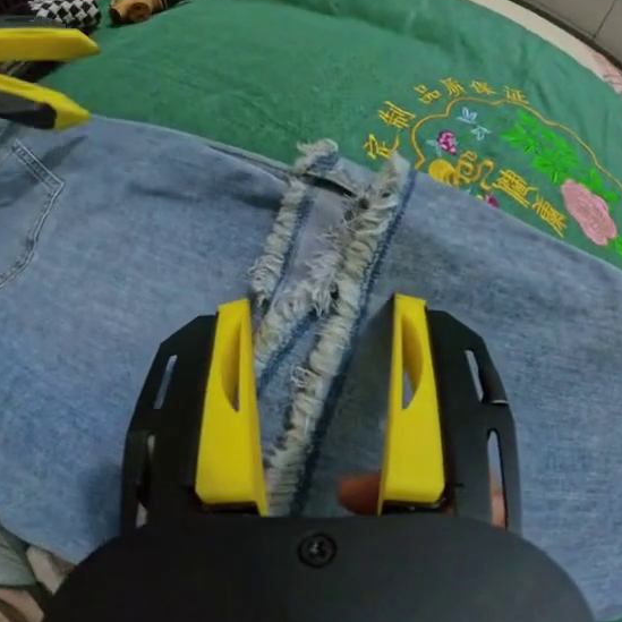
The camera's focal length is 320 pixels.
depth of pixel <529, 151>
30.1 cm
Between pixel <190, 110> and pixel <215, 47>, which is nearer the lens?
pixel <190, 110>
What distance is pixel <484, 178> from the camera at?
28.8 cm
